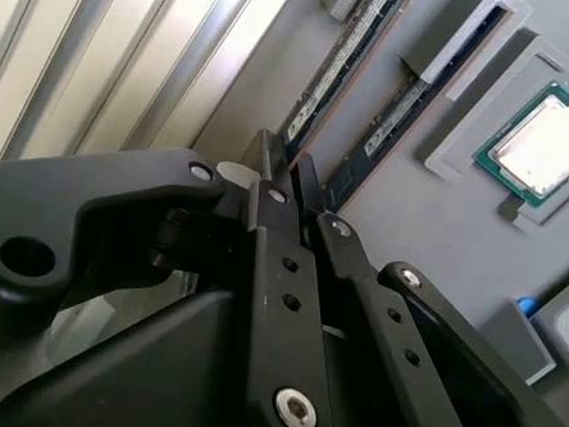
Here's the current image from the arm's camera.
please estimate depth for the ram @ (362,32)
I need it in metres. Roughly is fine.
0.14 meters
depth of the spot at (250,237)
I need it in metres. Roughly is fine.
0.10 meters
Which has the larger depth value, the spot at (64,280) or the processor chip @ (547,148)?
the processor chip @ (547,148)
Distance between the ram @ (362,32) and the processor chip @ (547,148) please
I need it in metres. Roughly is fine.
0.09 meters
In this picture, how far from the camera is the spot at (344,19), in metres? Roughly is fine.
0.17 meters
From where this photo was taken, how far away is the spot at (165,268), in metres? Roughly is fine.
0.11 meters
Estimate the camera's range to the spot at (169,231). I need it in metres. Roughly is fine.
0.10 meters
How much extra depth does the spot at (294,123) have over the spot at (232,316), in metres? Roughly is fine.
0.07 meters
